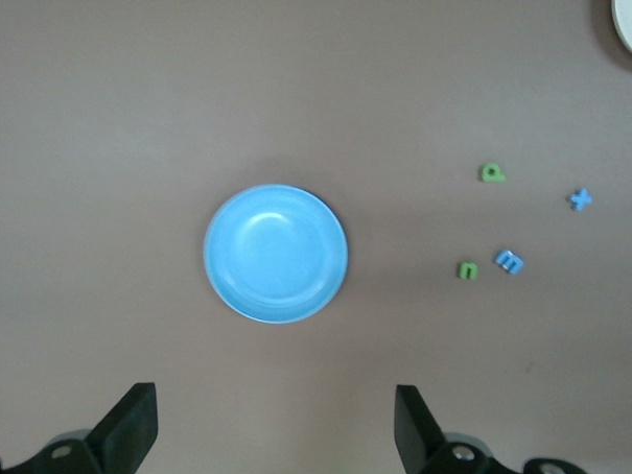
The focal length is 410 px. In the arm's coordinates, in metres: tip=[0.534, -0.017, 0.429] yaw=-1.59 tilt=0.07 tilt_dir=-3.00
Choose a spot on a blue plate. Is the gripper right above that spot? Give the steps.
Blue plate: pixel (275, 240)
Spot straight below the gripper: (290, 251)
Gap right in the picture ~ -0.022 m
Gap up in the picture ~ 0.017 m
Picture right, in the arm's axes = (cos(yaw), sin(yaw)) = (cos(-1.59), sin(-1.59)) = (-0.019, -1.000)
Picture up, in the arm's axes = (-sin(yaw), cos(yaw)) = (1.000, -0.019)
Move = gap right * picture right + gap up * picture up = -0.022 * (-0.019, -1.000) + 0.017 * (1.000, -0.019) = (0.017, 0.022) m
Goal = tip + move = (0.534, -0.017) + (0.017, 0.022) = (0.551, 0.005) m
Distance to move = sqrt(0.017**2 + 0.022**2) = 0.028 m
Lined up (within 0.02 m)? 0.028 >= 0.02, so no
